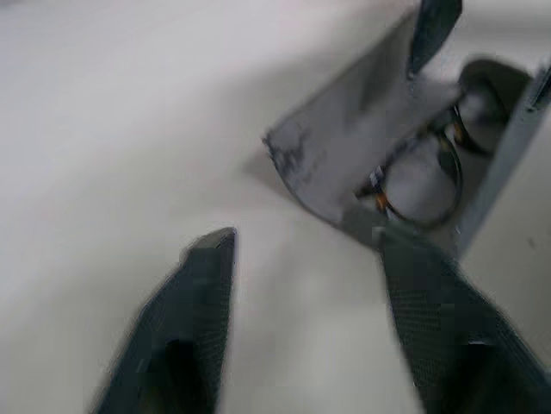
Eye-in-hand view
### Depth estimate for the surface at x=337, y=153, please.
8.0 inches

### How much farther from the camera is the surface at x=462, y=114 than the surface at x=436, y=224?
1.7 inches

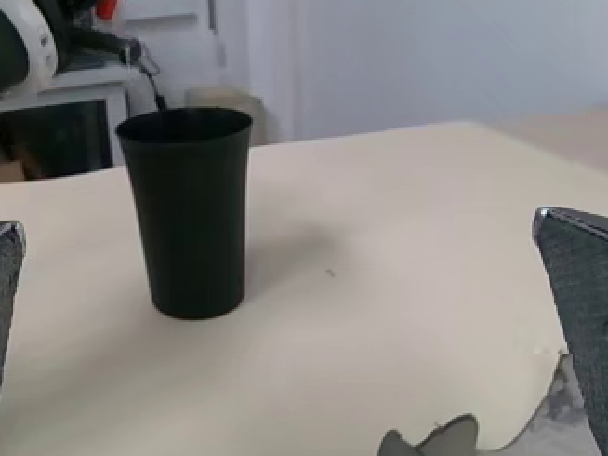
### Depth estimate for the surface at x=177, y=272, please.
16.4 inches

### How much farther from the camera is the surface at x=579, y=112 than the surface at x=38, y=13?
20.6 inches

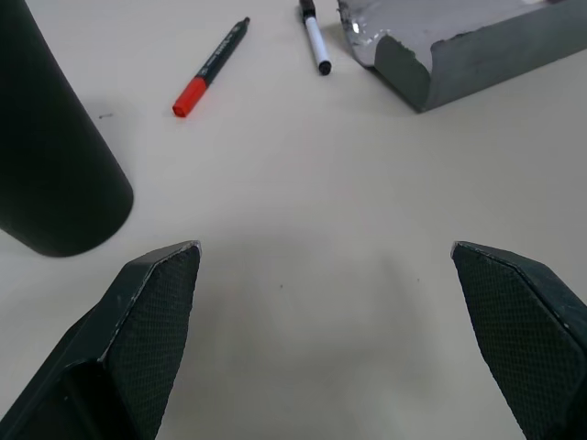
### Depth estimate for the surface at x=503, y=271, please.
3.1 inches

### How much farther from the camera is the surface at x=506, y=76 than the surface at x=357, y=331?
3.4 inches

